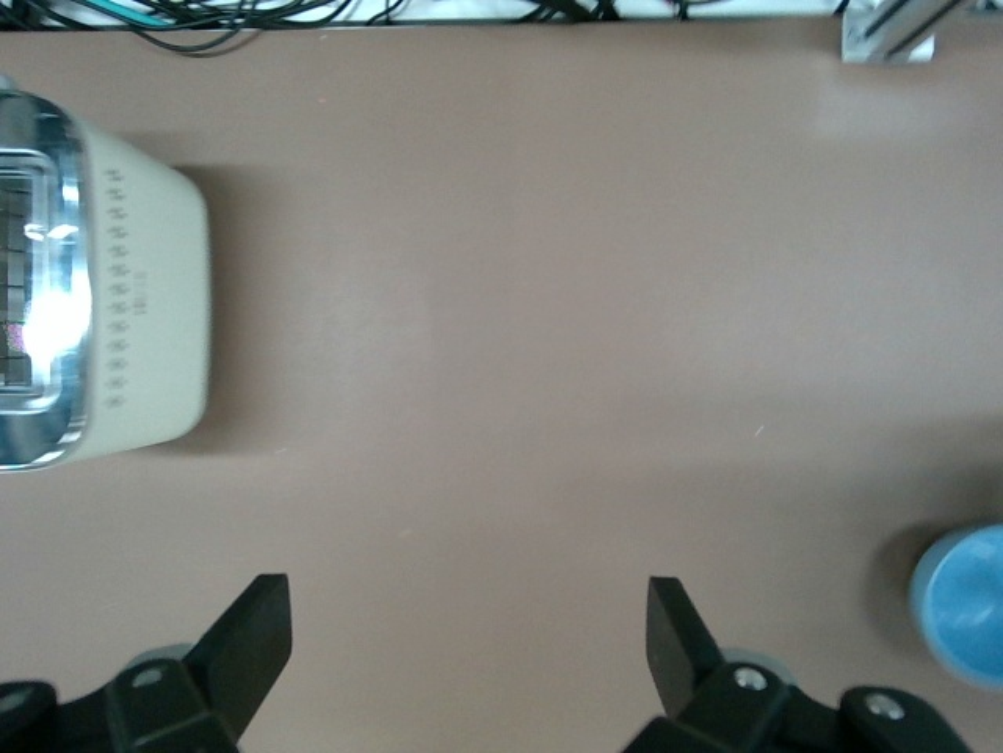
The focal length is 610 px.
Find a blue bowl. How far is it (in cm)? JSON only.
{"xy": [956, 592], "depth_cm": 53.0}
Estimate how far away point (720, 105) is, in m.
0.547
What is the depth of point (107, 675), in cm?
57.1
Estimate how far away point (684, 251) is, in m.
0.551
